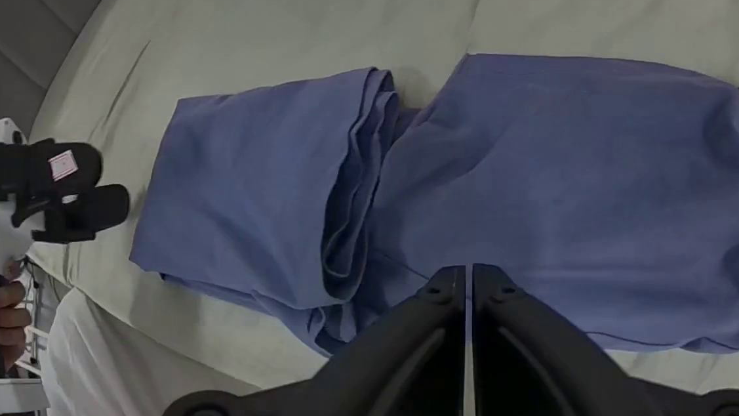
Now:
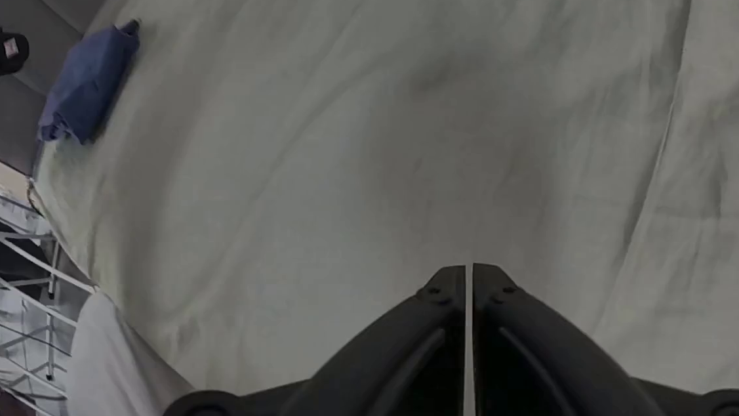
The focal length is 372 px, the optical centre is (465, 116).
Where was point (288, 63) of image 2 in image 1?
[213, 77]
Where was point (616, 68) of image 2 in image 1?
[427, 34]
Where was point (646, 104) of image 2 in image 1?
[448, 53]
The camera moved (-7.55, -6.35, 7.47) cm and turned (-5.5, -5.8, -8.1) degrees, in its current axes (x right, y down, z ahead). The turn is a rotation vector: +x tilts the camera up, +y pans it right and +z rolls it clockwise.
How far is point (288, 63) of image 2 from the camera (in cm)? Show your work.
Match in image 1: (213, 77)
Lens distortion: too large to triangulate
Estimated depth ≈ 26.0 cm
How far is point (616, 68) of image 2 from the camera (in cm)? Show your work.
Match in image 1: (427, 34)
Lens distortion: too large to triangulate
Estimated depth ≈ 19.9 cm
